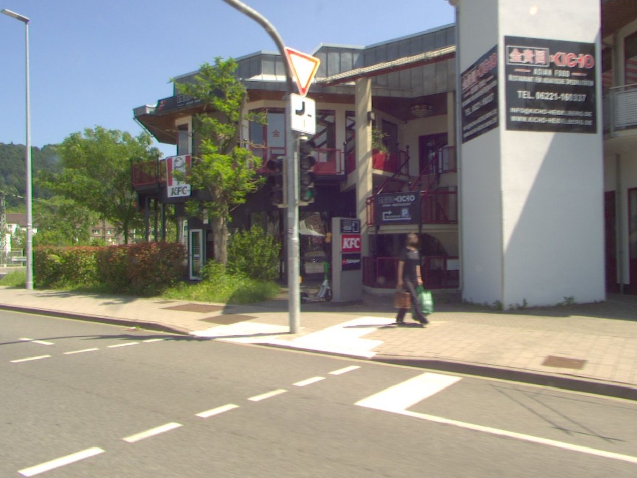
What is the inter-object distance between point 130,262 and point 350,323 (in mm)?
8245

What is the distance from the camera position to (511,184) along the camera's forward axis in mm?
10515

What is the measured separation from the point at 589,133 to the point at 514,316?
14.6 ft

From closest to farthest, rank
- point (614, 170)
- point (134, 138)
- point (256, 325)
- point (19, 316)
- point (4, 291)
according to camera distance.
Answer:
point (256, 325)
point (19, 316)
point (614, 170)
point (4, 291)
point (134, 138)

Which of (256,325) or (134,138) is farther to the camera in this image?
(134,138)

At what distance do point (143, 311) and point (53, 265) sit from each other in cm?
918

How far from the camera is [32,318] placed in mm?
11901

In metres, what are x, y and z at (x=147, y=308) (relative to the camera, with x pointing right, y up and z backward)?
(-4.03, -1.59, -12.31)

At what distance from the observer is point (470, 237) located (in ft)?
39.7

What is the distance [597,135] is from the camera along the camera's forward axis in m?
10.8

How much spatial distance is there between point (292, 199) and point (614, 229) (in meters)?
9.90

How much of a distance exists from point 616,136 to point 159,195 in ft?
64.3

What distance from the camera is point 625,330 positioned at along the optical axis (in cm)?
814

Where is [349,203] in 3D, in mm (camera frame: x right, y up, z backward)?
(1306, 1421, -20425)

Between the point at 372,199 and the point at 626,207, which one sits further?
the point at 372,199

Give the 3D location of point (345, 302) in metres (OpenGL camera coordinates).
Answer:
(0.69, -1.49, -12.26)

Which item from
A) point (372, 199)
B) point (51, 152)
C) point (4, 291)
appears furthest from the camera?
point (51, 152)

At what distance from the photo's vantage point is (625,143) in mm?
11567

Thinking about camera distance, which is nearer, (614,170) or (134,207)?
(614,170)

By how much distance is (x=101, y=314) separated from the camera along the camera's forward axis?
11.6 m

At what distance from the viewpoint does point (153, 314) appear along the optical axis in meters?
11.4

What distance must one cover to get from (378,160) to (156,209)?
44.3 ft

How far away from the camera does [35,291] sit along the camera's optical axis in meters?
17.0
